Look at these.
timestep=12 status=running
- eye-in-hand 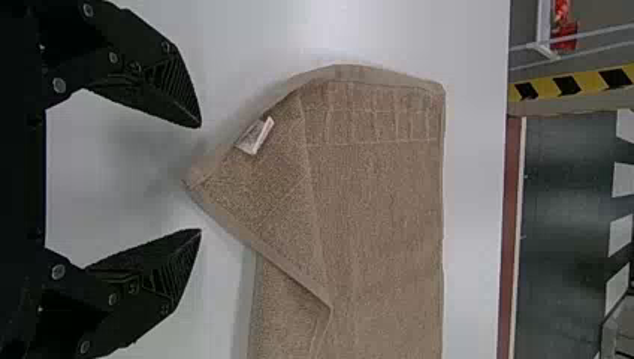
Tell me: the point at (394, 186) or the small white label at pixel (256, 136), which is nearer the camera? small white label at pixel (256, 136)
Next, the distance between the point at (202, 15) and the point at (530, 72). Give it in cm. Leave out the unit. 208.6
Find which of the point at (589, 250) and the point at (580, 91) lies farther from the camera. point at (589, 250)
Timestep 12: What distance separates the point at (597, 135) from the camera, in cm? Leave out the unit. 420.3
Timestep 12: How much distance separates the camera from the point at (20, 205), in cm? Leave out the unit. 9.3
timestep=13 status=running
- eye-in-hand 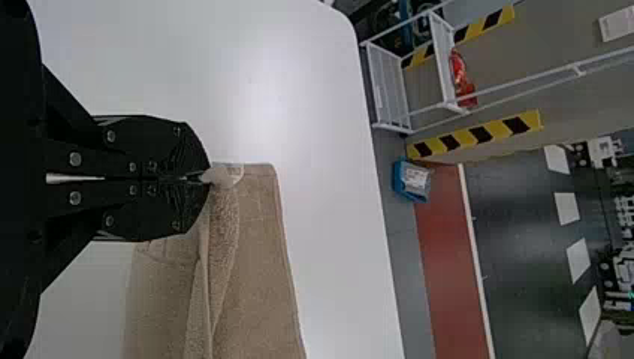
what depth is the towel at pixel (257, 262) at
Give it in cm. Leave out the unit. 36.2
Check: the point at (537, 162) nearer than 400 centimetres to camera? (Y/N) N
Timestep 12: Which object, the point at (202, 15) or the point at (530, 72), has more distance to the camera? point at (530, 72)
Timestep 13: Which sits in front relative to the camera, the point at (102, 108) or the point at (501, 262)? point at (102, 108)
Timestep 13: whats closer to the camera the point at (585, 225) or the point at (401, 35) point at (401, 35)
